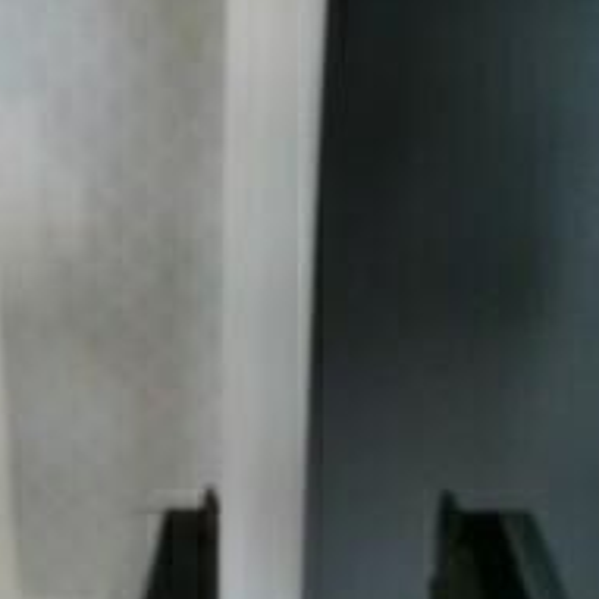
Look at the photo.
> what is distance of the surface at (396, 221) to the camera
Answer in cm. Round it. Leave out the unit.
11
> The surface at (158, 431) to the surface at (462, 265), how far? Answer in cm. Round it. Leave out the unit.
8
> At what distance from the camera does the surface at (462, 265) appear? Answer in cm. Round it. Leave out the unit.
12
> From where this photo was taken, how far away is the surface at (556, 70)? Answer in cm. Round it. Leave out the unit.
11
> i need the depth for the surface at (139, 500)
Answer in cm. Round it. Leave out the unit.
13
> The surface at (572, 142) from the surface at (396, 221), distance? Answer in cm. Round it. Leave out the unit.
4
> What's the distance to the surface at (158, 431) from the camera position? Answer in cm. Round it. Leave out the unit.
12
> Estimate how far from the lens the surface at (343, 211) is. Answer in cm. Round it. Leave out the unit.
10
